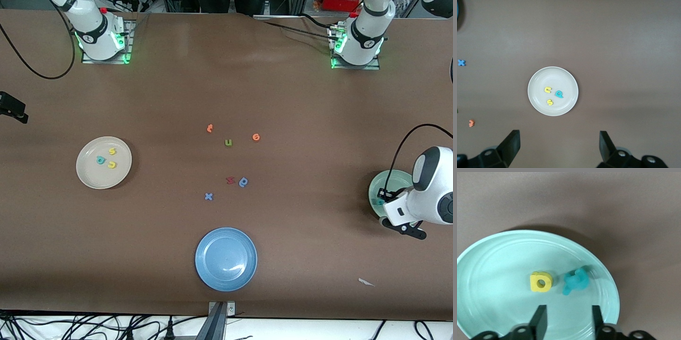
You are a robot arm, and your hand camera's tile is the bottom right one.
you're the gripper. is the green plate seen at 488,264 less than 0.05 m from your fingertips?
no
